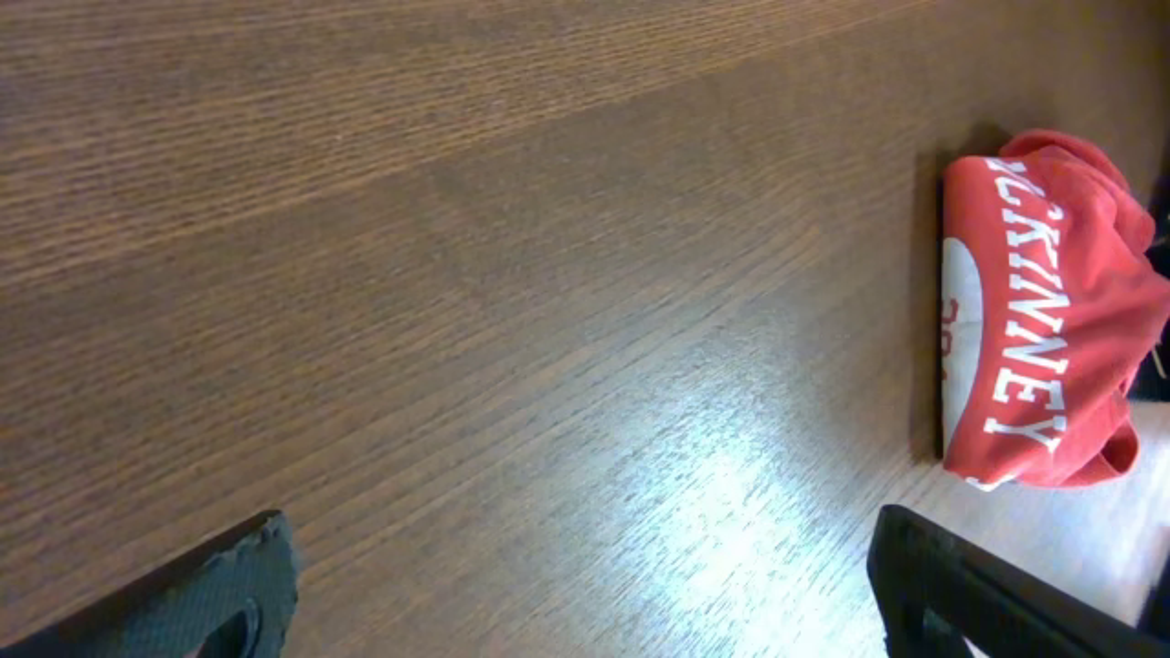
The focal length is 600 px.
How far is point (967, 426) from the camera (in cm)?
35.2
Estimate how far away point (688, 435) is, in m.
0.256
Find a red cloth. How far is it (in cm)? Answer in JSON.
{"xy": [1053, 291], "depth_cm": 36.4}
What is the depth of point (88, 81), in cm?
15.2
